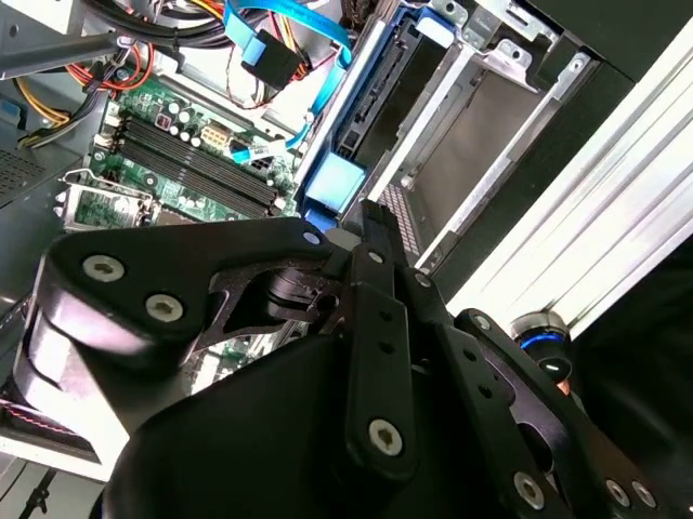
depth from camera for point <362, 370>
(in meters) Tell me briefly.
Point <362, 370> is at a depth of 0.075 m.
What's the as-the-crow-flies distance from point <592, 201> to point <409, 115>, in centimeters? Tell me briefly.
Measured in 3D, the distance from point <592, 201> to point <409, 115> is 27.4 cm.
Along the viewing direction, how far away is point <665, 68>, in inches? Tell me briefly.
The distance from the camera to point <665, 68> is 13.3 in.
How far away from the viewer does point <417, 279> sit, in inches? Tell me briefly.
Measured from the camera, point <417, 279> is 5.1 in away.
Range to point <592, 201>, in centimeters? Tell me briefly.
The estimated depth of point <592, 201> from the camera is 39.4 cm.
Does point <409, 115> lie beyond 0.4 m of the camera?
no
